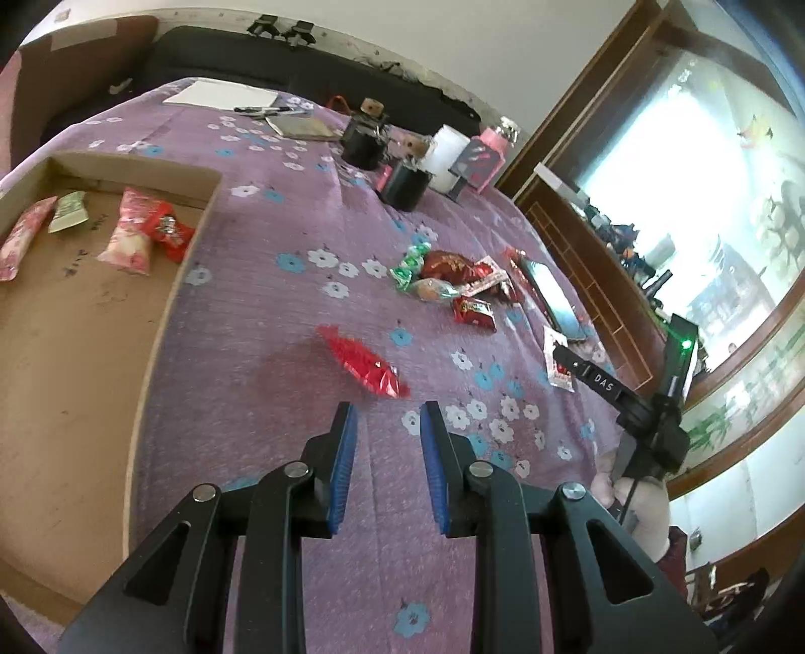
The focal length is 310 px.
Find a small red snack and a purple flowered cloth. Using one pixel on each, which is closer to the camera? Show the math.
Small red snack: at (378, 376), depth ≈ 19.4 cm
Purple flowered cloth: at (297, 248), depth ≈ 24.6 cm
Compare the depths: 19.4 < 24.6
Answer: small red snack
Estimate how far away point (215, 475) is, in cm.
12.2
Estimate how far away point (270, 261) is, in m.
0.223
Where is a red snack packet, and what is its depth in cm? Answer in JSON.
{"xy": [160, 226], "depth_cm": 16.5}
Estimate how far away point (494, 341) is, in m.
0.304
